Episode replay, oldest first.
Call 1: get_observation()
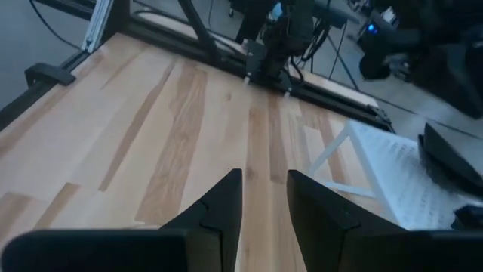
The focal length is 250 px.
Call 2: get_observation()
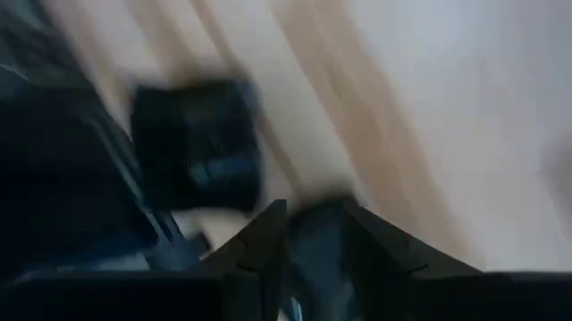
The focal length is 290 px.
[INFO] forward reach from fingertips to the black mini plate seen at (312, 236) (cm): 6
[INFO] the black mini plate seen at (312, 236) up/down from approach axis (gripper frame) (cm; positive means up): -6
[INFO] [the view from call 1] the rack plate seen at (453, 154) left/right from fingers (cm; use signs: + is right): 27
